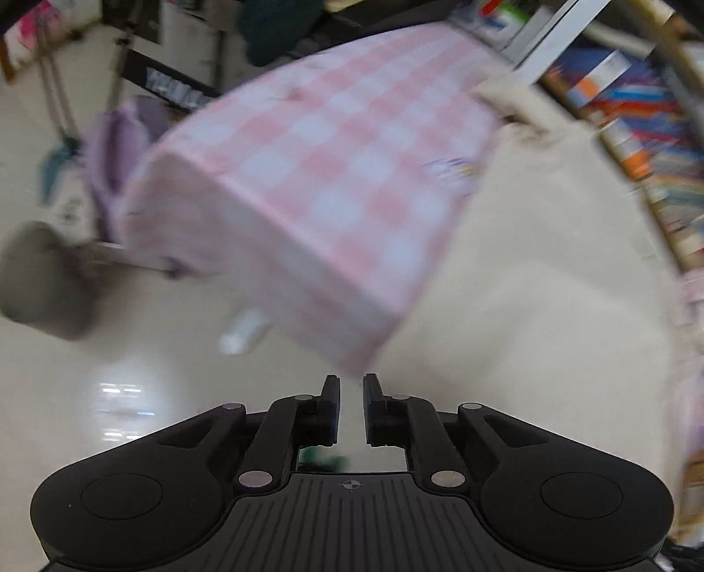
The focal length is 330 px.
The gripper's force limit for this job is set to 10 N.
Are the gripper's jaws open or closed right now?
Nearly closed, with a small gap.

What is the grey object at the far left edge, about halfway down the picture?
It looks like a grey bin or bucket.

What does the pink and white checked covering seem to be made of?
It seems to be made of cloth, like a tablecloth.

Estimate the distance from the camera to the spot at pixel (457, 265).
The depth is 21.4cm.

What's nearer the camera in this picture, the spot at pixel (573, 236) or the spot at pixel (306, 113)?
The spot at pixel (306, 113) is closest.

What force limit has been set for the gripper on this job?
10 N

Is the shiny floor seen at (132, 374) more in the foreground than the spot seen at (528, 286)? (Y/N)
N

